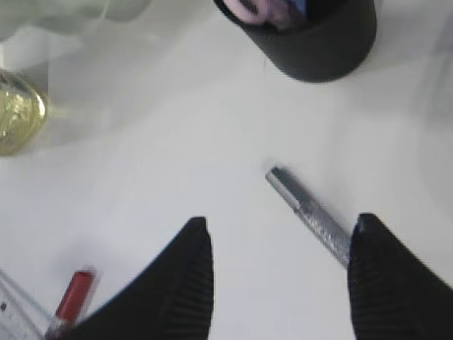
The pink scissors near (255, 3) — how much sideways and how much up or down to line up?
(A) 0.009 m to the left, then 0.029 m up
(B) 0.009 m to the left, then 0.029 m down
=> (A) 0.009 m to the left, then 0.029 m up
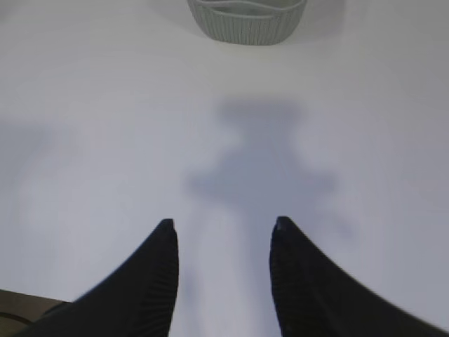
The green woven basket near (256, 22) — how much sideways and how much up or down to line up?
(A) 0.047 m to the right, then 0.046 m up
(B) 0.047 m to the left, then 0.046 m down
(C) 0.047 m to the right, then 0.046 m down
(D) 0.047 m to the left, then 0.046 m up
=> (A) 0.047 m to the right, then 0.046 m up
